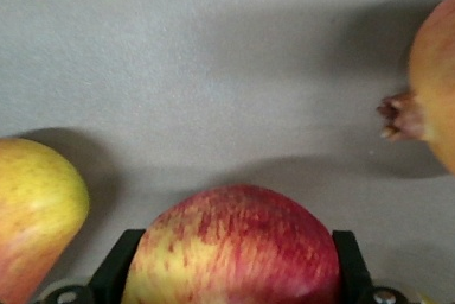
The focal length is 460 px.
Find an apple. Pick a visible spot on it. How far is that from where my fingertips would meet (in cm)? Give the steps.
Where the fingertips would meet: at (238, 267), depth ≈ 16.4 cm
Apple: at (229, 279), depth ≈ 11.9 cm
Ahead = object depth - fingertip depth = 11.9 - 16.4 = -4.5 cm
Right of the fingertips ≈ 0.1 cm
Down from the fingertips ≈ -1.4 cm
Straight-line distance = √(ahead² + right² + down²) = √((-4.5)² + 0.1² + (-1.4)²) = 4.7 cm
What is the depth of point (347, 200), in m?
0.191
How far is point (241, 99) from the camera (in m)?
0.190
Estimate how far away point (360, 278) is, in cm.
12.5
